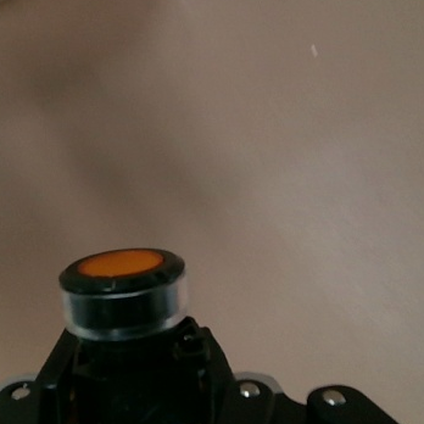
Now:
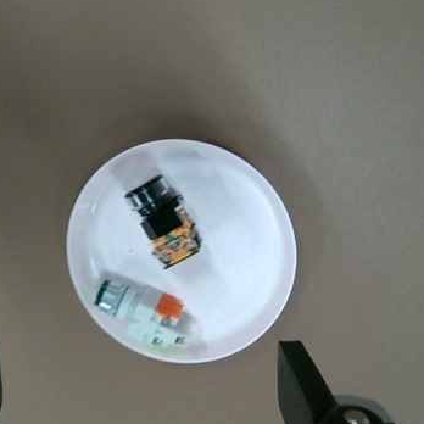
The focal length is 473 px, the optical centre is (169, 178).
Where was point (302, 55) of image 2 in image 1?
out of view
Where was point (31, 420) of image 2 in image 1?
out of view
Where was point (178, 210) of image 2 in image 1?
out of view
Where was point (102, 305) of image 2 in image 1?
out of view
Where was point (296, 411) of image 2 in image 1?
on the gripper
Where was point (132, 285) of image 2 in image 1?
out of view
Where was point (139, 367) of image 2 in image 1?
out of view
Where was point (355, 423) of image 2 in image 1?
on the gripper
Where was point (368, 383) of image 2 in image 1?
out of view
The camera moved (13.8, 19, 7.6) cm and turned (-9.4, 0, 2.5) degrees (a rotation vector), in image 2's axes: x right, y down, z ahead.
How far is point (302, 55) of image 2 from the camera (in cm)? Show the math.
Match in image 1: out of view, so can't triangulate
Estimated depth ≈ 35.3 cm
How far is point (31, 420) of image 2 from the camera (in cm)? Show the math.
Match in image 1: out of view, so can't triangulate
Estimated depth ≈ 44.3 cm
